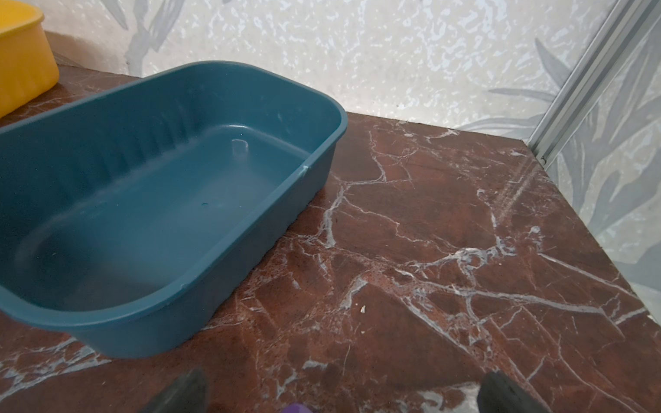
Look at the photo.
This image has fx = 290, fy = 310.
Out of the spot at x=657, y=26 and the teal plastic storage box at x=186, y=321, closest to the camera is the teal plastic storage box at x=186, y=321.
Measured point to point, the spot at x=634, y=159 and the teal plastic storage box at x=186, y=321 are 48 cm apart.
Along the camera's viewing axis, the spot at x=392, y=219 is 27 cm out.
